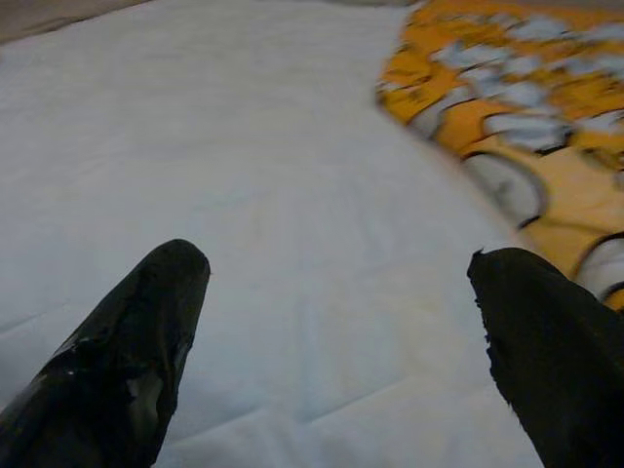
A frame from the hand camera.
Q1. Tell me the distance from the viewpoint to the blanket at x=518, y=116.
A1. Estimated at 431 mm.

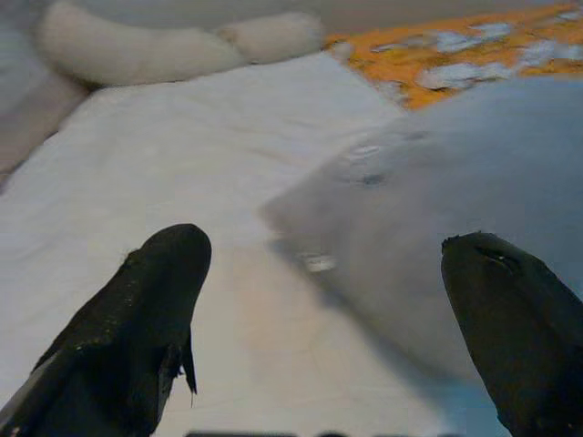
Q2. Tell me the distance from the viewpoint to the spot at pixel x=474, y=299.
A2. Estimated at 86 mm.

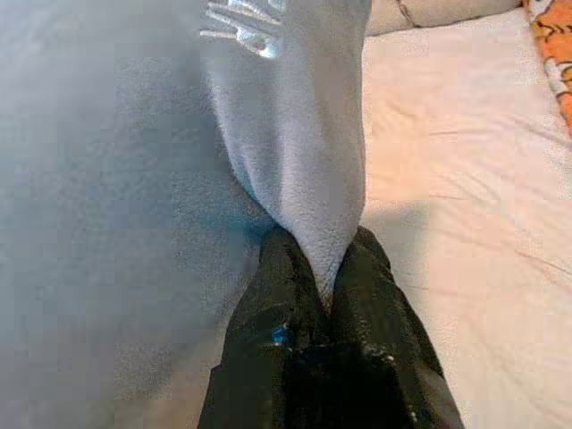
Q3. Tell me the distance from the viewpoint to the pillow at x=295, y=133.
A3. Estimated at 89 mm.

